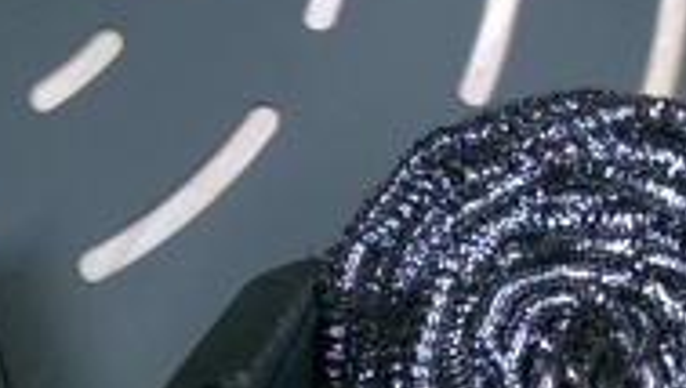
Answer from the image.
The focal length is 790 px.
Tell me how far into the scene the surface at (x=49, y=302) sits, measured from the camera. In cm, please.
18.8cm

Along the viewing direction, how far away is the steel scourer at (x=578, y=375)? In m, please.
0.063m

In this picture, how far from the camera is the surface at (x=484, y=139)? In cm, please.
7.2cm

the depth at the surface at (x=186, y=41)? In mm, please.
196mm

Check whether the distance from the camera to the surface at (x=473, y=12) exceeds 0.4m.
No

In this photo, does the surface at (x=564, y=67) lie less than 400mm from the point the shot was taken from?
Yes

